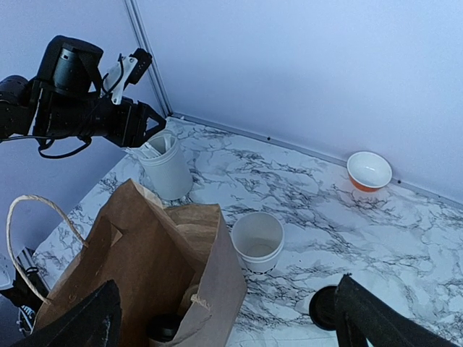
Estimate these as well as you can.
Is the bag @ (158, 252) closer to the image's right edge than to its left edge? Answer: no
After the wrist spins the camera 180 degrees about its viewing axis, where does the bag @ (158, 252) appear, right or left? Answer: right
